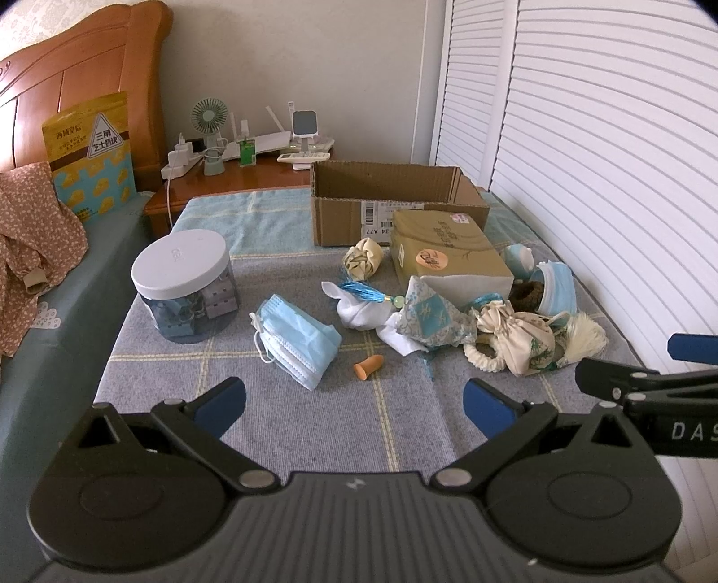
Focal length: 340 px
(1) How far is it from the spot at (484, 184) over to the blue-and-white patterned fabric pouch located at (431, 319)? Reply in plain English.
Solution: Estimated: 20.2 inches.
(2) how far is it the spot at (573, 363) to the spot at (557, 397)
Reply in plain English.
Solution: I get 2.0 inches.
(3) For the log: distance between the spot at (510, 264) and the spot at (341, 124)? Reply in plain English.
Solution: Just about 33.6 inches.
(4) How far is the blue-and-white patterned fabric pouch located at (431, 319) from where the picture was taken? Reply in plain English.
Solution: The camera is 10.8 inches from the blue-and-white patterned fabric pouch located at (431, 319).
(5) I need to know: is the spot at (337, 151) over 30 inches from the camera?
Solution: yes
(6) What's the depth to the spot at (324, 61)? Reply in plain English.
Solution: Depth: 32.9 inches.
